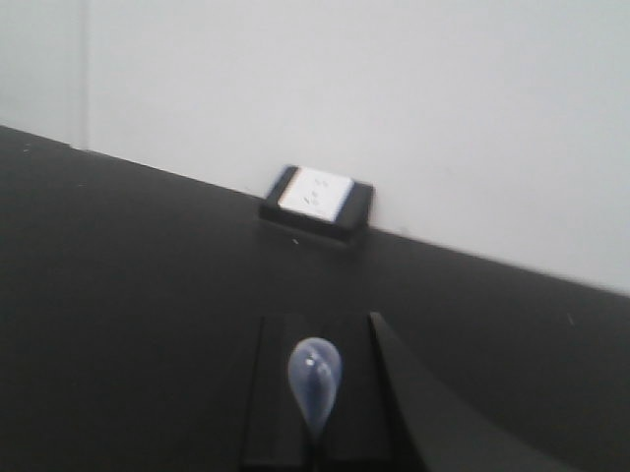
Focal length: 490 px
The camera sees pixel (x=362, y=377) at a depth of 97 millimetres.
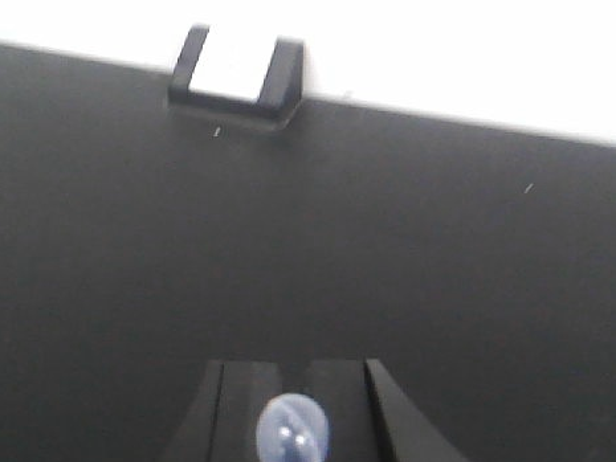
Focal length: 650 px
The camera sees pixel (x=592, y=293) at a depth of 550 millimetres.
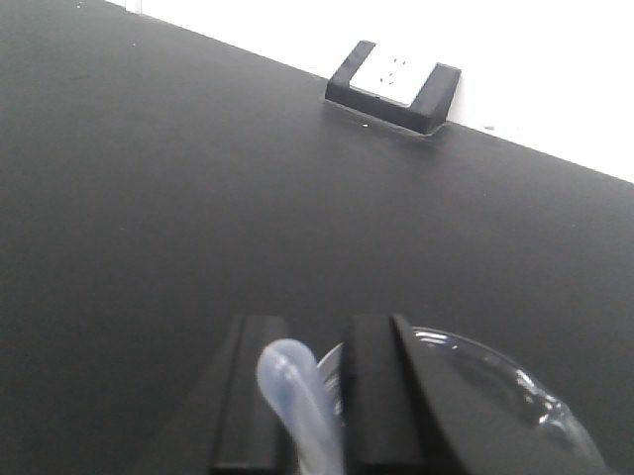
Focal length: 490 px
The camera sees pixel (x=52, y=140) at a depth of 422 millimetres.
